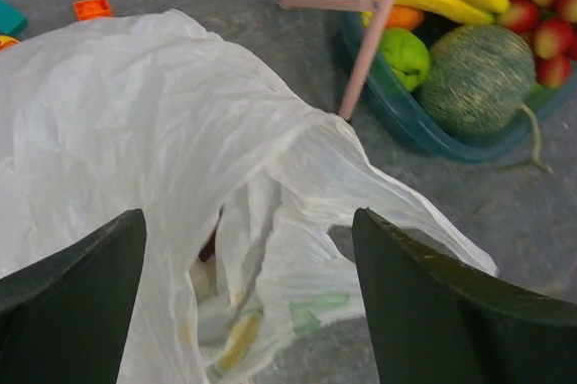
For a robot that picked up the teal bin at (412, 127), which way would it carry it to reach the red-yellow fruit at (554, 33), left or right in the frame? Right
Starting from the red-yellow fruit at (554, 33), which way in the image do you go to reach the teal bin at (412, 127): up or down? Down
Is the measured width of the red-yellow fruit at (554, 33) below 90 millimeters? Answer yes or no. Yes
